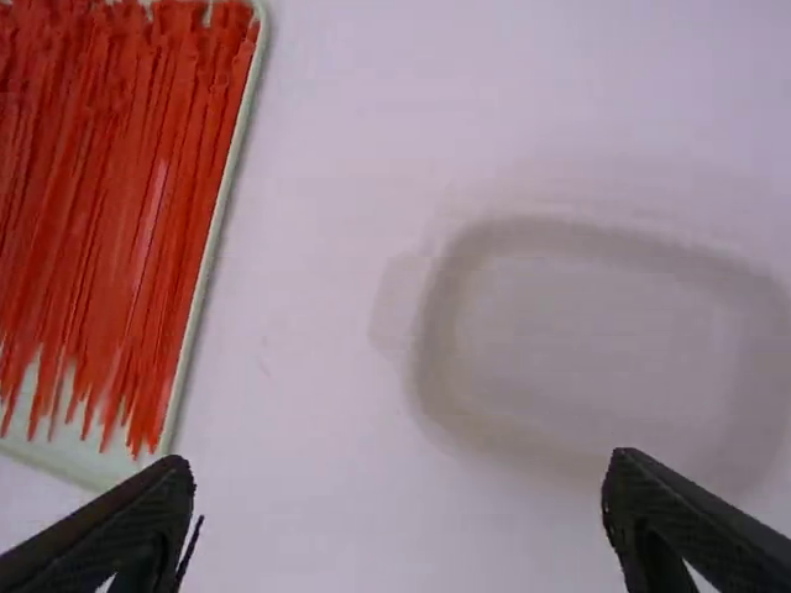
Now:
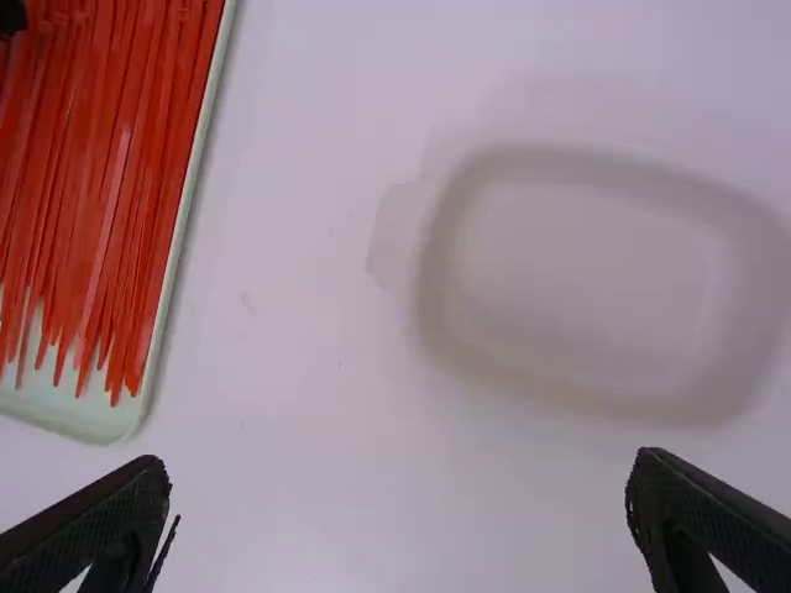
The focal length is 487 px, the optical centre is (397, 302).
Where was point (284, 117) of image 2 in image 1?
[299, 189]
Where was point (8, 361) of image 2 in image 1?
[41, 414]
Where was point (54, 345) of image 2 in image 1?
[84, 401]
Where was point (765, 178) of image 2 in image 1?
[774, 248]
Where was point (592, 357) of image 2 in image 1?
[598, 428]
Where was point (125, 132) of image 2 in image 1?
[154, 204]
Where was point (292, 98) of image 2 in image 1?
[306, 171]
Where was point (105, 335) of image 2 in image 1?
[129, 392]
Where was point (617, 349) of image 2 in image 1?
[623, 420]
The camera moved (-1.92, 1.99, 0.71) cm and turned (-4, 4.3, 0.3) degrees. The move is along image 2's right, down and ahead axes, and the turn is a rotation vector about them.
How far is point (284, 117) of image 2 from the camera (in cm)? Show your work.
Same point in image 1: (299, 189)
Lens distortion: small
Without the rotation = (299, 189) rotated by (4, -4.3, -0.3) degrees = (257, 151)
Parallax in y = 151 - 117 = 34 px
Pixels from centre = 151 - 302 = -151 px
Depth = (focal length · move down - pixels from centre · move ahead) / parallax = (487 · 1.99 - (-151) · 0.71) / 34 = (969.13 - (-107.21)) / 34 = 1076.34 / 34 = 31.7 cm
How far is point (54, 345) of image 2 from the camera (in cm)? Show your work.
Same point in image 1: (84, 401)
Lens distortion: small
Without the rotation = (84, 401) rotated by (4, -4.3, -0.3) degrees = (34, 372)
Parallax in y = 372 - 345 = 27 px
Pixels from centre = 372 - 302 = 70 px
Depth = (focal length · move down - pixels from centre · move ahead) / parallax = (487 · 1.99 - 70 · 0.71) / 27 = (969.13 - 49.7) / 27 = 919.43 / 27 = 34.1 cm
